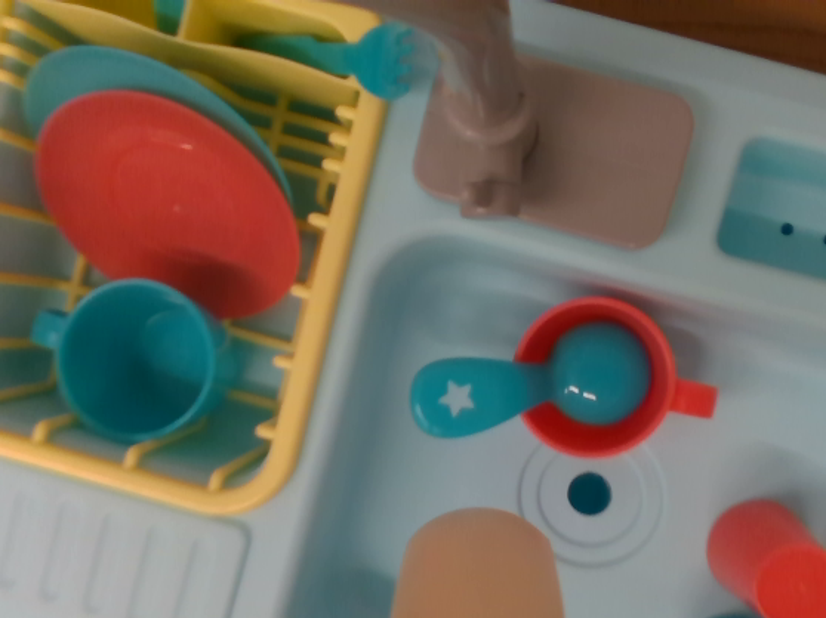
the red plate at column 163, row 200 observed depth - 34.0 centimetres
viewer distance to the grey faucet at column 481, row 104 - 23.1 centimetres
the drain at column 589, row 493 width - 1.7 centimetres
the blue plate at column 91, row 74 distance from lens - 30.0 centimetres
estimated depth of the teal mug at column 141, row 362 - 36.9 centimetres
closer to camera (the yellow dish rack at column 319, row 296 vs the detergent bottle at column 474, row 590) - the detergent bottle
